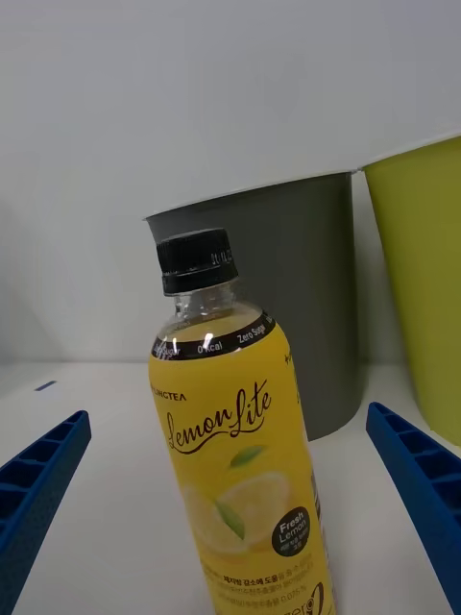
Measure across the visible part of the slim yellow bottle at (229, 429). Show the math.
Real size ≈ 5.7 cm
Opposite edges: (167, 442), (302, 416)
Apparent size = √((302 − 167)² + (442 − 416)²) = 137 px
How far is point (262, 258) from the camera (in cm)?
28.4
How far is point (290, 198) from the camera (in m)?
0.27
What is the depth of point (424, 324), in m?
0.28
